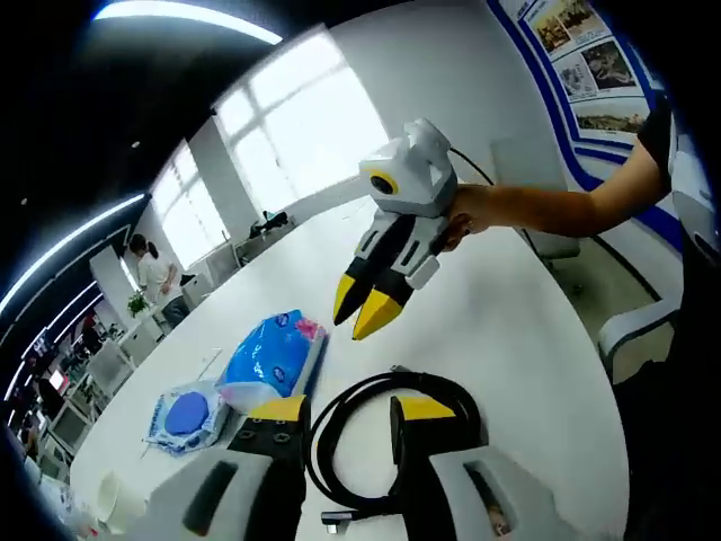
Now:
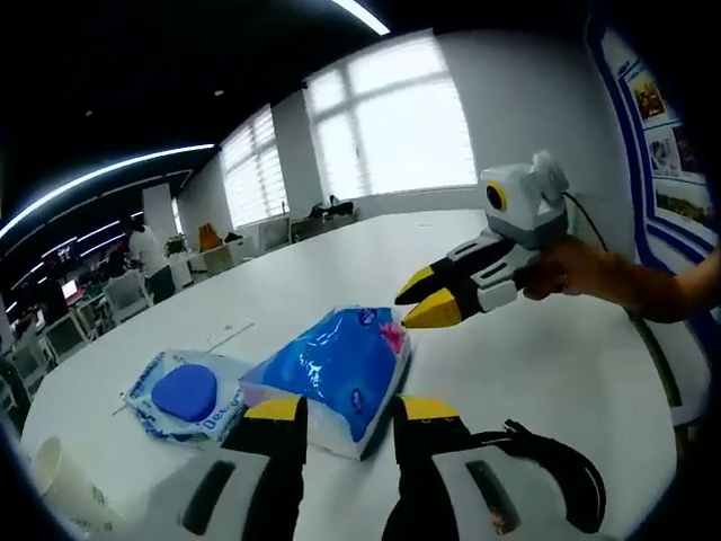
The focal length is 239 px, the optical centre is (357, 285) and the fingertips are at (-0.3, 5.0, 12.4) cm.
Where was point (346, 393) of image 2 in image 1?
[269, 370]
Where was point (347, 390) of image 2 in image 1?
[270, 368]
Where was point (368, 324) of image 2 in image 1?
[285, 324]
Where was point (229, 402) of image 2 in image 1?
[215, 407]
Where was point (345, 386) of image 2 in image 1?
[272, 366]
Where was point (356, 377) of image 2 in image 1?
[279, 360]
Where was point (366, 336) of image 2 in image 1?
[286, 333]
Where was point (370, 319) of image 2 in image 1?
[284, 321]
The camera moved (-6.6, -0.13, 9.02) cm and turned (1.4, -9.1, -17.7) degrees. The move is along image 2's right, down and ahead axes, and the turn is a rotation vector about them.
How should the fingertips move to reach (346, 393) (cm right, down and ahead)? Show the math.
In image 1: (269, 370)
Lens distortion: too large to triangulate
Depth by eye ≈ 14.0 cm
Right of the camera ≈ -0.7 cm
Down from the camera ≈ 6.8 cm
Offset = (right, down, depth) - fingertips = (-0.7, 6.8, 14.0) - (-0.3, 5.0, 12.4) = (-0.4, 1.8, 1.6) cm
If I closed now, would that point be between the fingertips? no
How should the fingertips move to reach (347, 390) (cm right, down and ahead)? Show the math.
In image 1: (270, 368)
Lens distortion: too large to triangulate
Depth by eye ≈ 14.3 cm
Right of the camera ≈ -0.6 cm
Down from the camera ≈ 6.7 cm
Offset = (right, down, depth) - fingertips = (-0.6, 6.7, 14.3) - (-0.3, 5.0, 12.4) = (-0.3, 1.7, 1.9) cm
If I closed now, would that point be between the fingertips? no
